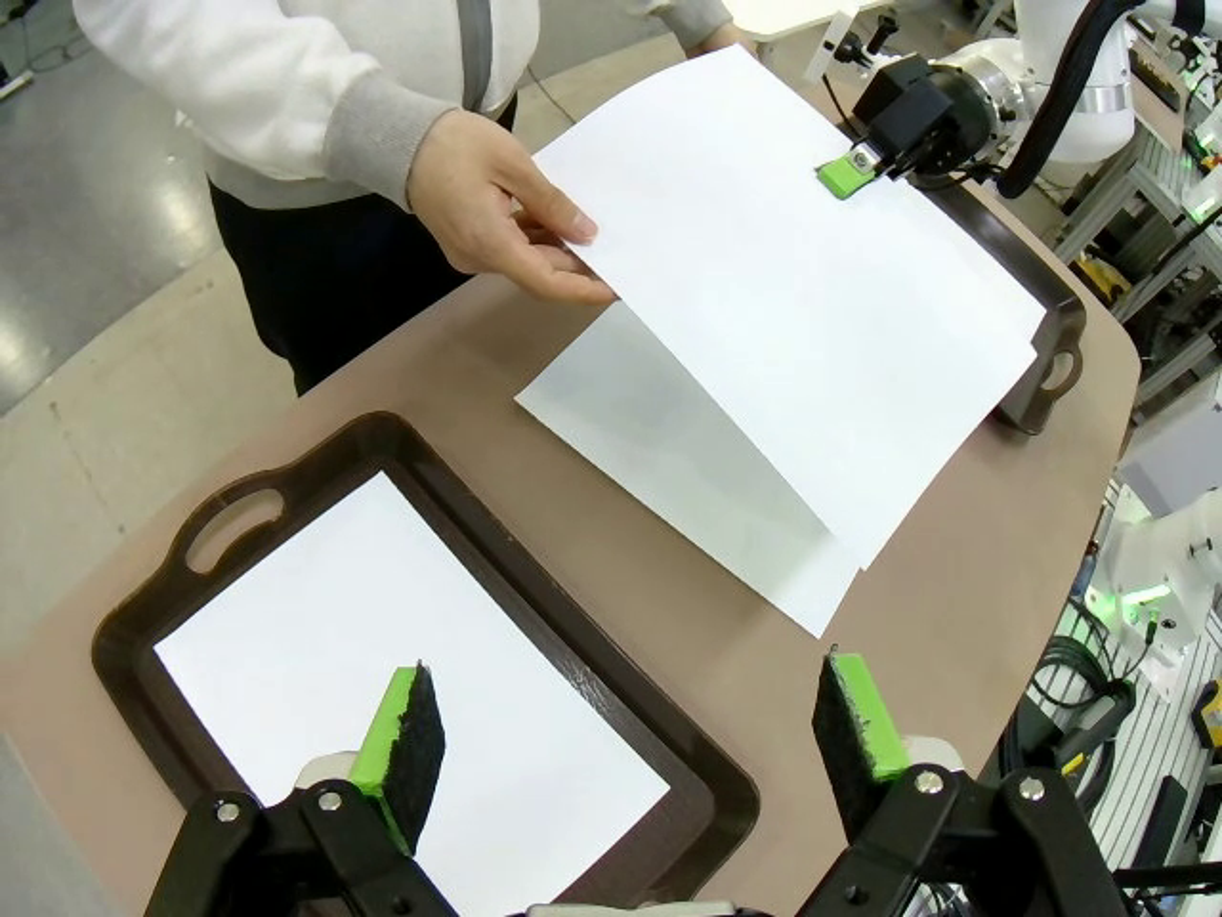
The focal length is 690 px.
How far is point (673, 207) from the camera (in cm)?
38.4
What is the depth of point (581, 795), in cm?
41.5
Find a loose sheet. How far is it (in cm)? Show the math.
Position in the image: (669, 430)
Opposite edges: (564, 350), (847, 586)
Span in the image = sqrt((847 - 564)^2 + (586 - 350)^2) = 368 px
True span ≈ 29.6 cm
Distance = focal length * true span / span in the image = 690 * 29.6 / 368 = 55.5 cm
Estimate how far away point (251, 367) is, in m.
1.46
